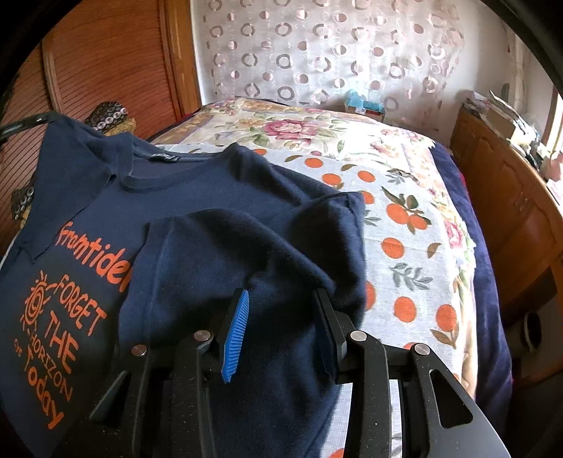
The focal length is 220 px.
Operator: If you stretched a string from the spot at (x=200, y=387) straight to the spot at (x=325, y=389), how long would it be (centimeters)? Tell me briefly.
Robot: Just about 6.7 cm.
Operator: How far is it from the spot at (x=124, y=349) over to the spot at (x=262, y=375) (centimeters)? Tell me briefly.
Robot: Looks like 8.1 cm.
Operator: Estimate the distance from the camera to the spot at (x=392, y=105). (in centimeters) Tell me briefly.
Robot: Maybe 131.9 cm.
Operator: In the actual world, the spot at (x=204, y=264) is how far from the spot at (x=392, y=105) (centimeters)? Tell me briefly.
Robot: Somewhere around 185.0 cm.
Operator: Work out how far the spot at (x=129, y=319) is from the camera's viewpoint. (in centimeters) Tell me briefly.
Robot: Close to 10.2 cm.
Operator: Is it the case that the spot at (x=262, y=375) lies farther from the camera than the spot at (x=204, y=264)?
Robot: No
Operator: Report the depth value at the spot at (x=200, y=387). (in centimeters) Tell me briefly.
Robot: It's roughly 5.1 cm from the lens.
